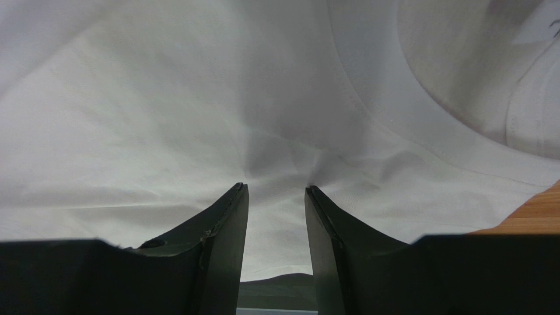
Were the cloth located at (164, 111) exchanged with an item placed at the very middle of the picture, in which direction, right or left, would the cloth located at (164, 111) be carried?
right
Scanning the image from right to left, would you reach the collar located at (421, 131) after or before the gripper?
before
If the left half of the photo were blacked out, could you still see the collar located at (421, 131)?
yes
